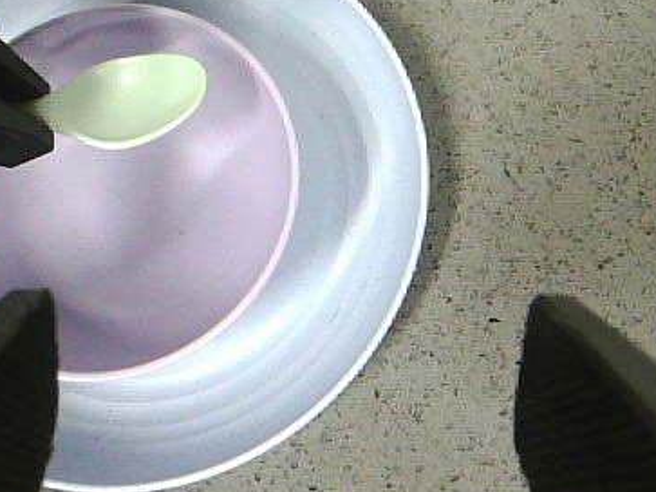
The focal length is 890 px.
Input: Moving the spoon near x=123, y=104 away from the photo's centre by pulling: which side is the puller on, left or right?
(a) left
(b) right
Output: a
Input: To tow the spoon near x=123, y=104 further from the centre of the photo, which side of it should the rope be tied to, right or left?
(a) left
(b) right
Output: a
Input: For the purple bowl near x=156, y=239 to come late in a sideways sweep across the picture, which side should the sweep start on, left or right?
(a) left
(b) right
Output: b
